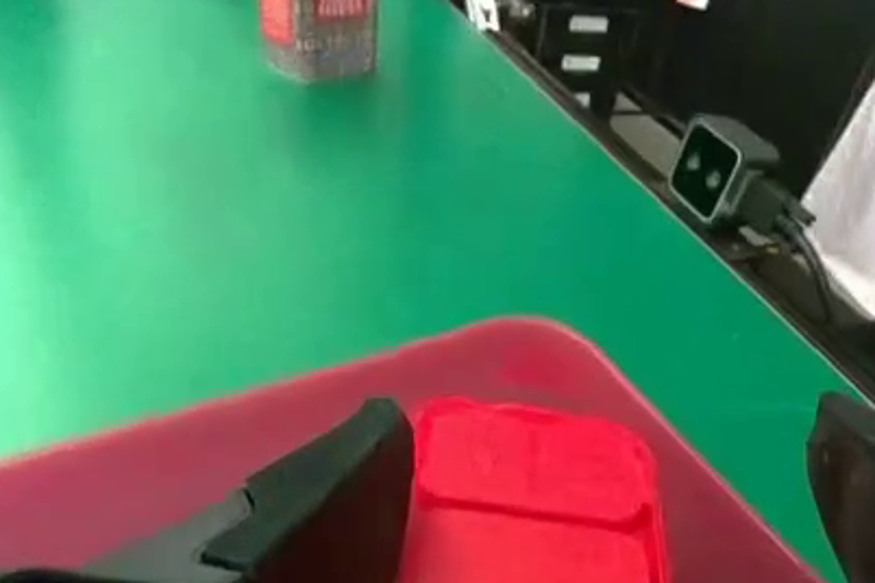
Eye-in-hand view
Query: Is the bright pink block at (536,542) rightward of where the gripper currently is?
Result: No.
